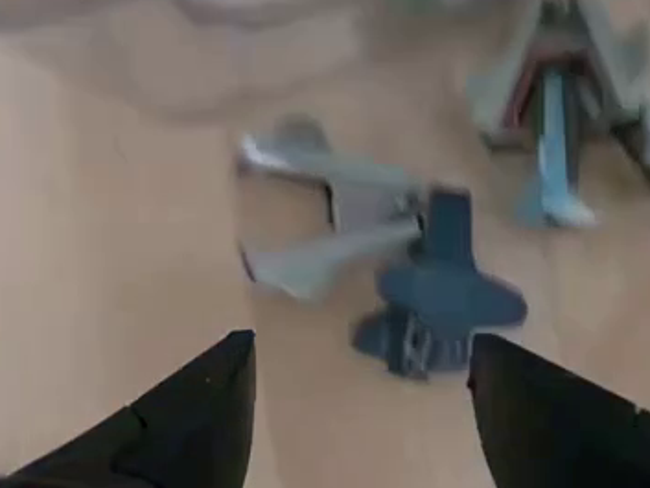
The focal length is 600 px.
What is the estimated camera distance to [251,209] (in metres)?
0.188

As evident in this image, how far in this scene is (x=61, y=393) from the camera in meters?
0.185

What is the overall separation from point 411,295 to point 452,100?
6.3cm

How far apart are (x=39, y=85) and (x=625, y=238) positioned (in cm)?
19.1

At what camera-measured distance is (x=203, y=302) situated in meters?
0.186

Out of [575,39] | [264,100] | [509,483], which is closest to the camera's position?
[509,483]

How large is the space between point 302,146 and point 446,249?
0.055 meters

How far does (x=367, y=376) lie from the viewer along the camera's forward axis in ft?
0.606

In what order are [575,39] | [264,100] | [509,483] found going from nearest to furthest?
[509,483], [575,39], [264,100]

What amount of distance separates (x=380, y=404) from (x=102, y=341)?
0.293 feet

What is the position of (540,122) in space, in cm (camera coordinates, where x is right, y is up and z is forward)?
(6.2, 3.5, 17.3)

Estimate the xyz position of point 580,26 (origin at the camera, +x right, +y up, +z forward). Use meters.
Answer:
(0.072, 0.061, 0.170)

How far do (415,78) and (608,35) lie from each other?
0.055 m

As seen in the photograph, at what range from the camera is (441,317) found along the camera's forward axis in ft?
0.583

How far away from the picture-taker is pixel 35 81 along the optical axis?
19.0cm

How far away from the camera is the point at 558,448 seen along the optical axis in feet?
0.250

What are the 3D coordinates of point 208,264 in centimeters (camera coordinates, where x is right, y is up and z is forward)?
(-3.7, -0.6, 18.7)

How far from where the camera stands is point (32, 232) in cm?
18.7

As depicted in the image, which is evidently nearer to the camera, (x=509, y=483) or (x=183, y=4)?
(x=509, y=483)

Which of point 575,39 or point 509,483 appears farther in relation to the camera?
point 575,39

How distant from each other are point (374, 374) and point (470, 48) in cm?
10.7

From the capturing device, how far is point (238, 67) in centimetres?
19.0
